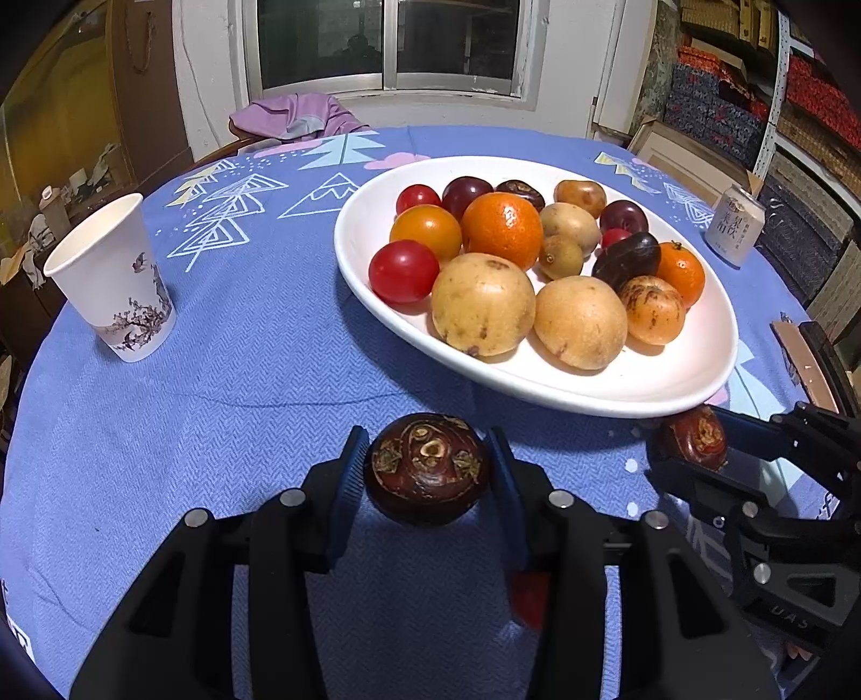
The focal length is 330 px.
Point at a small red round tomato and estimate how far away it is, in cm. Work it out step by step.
Position in the image: (404, 268)
Opposite edges: (403, 239), (404, 302)
Apparent size = √((404 - 403)² + (302 - 239)²) = 63 px
Real size ≈ 2.8 cm
Distance = focal length × real size / apparent size = 330 × 2.8 / 63 = 14.7 cm
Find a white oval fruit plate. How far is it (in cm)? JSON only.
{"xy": [647, 382], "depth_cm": 13.5}
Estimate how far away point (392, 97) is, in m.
0.958
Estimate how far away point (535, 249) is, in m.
0.157
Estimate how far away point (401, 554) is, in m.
0.100
